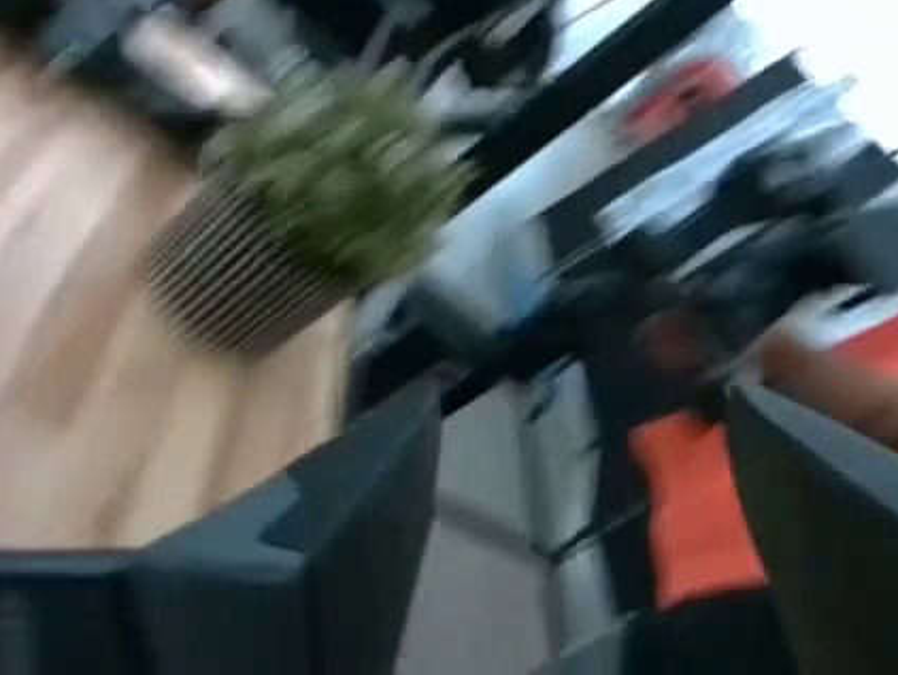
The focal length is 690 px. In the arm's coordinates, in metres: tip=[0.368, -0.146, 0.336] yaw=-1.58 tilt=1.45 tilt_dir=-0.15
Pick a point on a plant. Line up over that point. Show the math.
Plant: at (339, 156)
Going straight down, the gripper lands: below the picture
Gap right in the picture ≈ -0.030 m
Gap up in the picture ≈ 0.343 m
Picture right, in the arm's axes = (cos(yaw), sin(yaw)) = (cos(-1.58), sin(-1.58)) = (-0.009, -1.000)
Picture up, in the arm's axes = (-sin(yaw), cos(yaw)) = (1.000, -0.009)
Move = gap right * picture right + gap up * picture up = -0.030 * (-0.009, -1.000) + 0.343 * (1.000, -0.009) = (0.343, 0.027) m
Target = tip + move = (0.368, -0.146) + (0.343, 0.027) = (0.711, -0.119) m
Length of the move = sqrt(0.343^2 + 0.027^2) = 0.344 m
Lined up already (within 0.02 m)? 0.344 >= 0.02, so no
